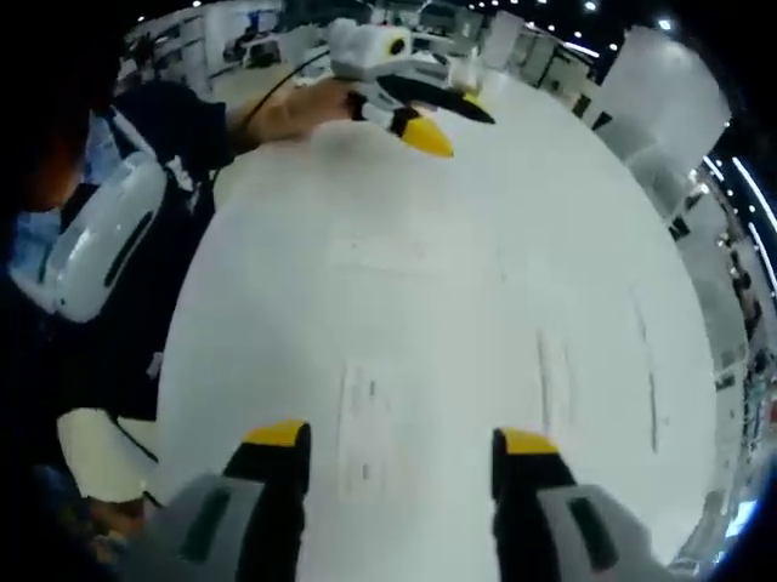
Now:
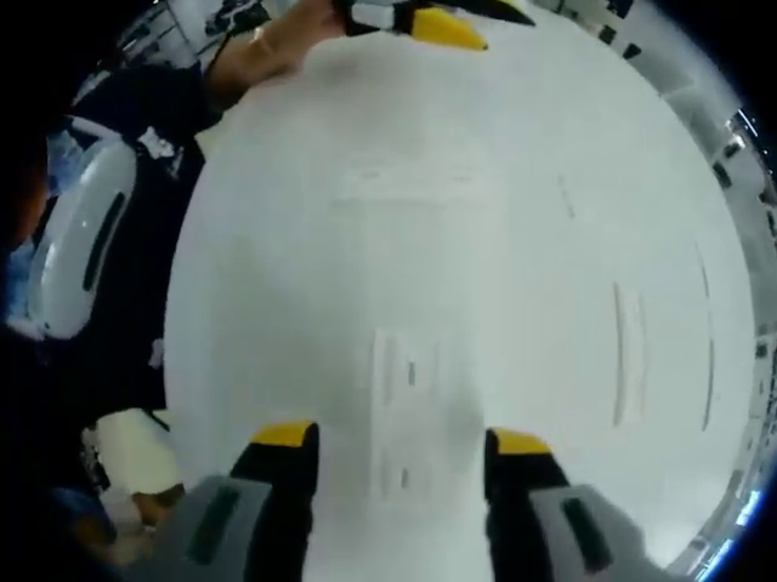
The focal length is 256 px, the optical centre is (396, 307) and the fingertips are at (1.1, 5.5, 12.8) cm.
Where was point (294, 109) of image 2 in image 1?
[301, 174]
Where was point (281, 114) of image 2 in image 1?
[289, 175]
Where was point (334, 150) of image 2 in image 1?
[329, 218]
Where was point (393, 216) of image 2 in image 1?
[369, 276]
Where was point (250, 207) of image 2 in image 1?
[257, 252]
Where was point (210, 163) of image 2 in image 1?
[224, 206]
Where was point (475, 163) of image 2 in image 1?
[437, 243]
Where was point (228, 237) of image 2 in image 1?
[236, 273]
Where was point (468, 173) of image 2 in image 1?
[430, 251]
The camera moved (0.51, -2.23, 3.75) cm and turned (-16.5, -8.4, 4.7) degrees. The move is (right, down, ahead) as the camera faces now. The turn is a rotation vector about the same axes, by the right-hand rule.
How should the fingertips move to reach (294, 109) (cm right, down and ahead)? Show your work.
Match in image 1: (301, 174)
Lens distortion: too large to triangulate
Depth by eye ≈ 15.5 cm
Right of the camera ≈ -8.7 cm
Down from the camera ≈ -16.8 cm
Offset = (right, down, depth) - fingertips = (-8.7, -16.8, 15.5) - (1.1, 5.5, 12.8) = (-9.8, -22.3, 2.7) cm
Between the fingers? no
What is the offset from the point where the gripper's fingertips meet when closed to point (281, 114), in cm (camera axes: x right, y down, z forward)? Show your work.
Match in image 1: (289, 175)
Lens distortion: too large to triangulate
Depth by eye ≈ 15.5 cm
Right of the camera ≈ -9.9 cm
Down from the camera ≈ -16.5 cm
Offset = (right, down, depth) - fingertips = (-9.9, -16.5, 15.5) - (1.1, 5.5, 12.8) = (-11.0, -22.0, 2.7) cm
Between the fingers? no
